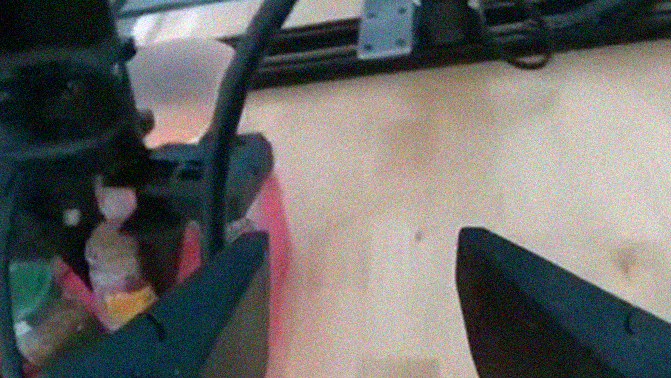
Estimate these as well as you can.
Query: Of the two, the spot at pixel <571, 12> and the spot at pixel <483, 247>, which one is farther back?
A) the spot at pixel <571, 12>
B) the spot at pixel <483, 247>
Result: A
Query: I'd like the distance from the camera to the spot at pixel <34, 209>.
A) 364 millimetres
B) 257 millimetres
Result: B
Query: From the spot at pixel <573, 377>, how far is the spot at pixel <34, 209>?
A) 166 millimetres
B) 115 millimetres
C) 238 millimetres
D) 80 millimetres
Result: C
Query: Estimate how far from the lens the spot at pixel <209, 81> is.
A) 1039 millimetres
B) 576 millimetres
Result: B
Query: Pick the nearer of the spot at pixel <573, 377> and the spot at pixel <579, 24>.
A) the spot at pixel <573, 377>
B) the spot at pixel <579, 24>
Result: A
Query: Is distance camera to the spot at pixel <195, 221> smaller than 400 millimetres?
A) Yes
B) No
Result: A
